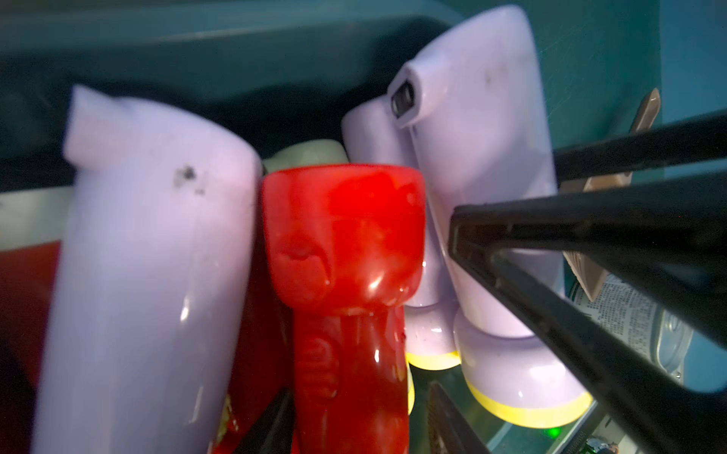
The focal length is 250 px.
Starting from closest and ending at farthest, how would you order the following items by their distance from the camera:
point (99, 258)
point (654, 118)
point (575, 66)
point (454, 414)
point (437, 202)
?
1. point (99, 258)
2. point (454, 414)
3. point (437, 202)
4. point (575, 66)
5. point (654, 118)

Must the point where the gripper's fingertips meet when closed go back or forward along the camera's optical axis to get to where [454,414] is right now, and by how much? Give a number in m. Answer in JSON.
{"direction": "back", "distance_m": 0.020}

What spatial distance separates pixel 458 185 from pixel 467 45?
4.0 centimetres

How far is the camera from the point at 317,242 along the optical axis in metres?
0.06

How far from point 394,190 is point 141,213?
5.9 cm

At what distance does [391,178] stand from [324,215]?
20 mm

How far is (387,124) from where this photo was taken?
0.10 m

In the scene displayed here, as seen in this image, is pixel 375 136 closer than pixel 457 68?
No

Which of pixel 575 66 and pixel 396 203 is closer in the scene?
pixel 396 203

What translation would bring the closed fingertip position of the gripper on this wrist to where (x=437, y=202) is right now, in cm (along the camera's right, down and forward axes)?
(3.0, -6.2, 0.3)

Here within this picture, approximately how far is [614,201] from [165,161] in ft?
0.33

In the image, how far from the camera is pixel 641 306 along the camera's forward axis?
211 mm

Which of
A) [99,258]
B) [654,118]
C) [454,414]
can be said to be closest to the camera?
[99,258]

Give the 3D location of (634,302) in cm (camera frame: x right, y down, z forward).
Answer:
(23.5, 5.3, 21.7)

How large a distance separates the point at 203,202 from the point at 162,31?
1.43 inches

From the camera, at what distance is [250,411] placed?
0.299 ft

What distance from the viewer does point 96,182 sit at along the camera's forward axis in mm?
55

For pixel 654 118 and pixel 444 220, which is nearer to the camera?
pixel 444 220

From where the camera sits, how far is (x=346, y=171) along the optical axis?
0.211 feet

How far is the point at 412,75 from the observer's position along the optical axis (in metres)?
0.08

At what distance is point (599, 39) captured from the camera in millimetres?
215

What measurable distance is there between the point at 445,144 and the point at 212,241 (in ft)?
0.25

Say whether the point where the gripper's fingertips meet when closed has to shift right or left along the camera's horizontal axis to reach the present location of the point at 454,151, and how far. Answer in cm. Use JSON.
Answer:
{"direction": "right", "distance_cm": 3.2}

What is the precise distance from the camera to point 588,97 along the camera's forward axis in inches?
8.66

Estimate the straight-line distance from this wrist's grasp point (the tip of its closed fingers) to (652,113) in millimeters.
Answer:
382

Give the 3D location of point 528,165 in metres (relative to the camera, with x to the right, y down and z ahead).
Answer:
(0.057, -0.022, 0.086)

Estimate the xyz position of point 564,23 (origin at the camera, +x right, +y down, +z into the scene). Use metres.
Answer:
(0.155, -0.151, 0.192)
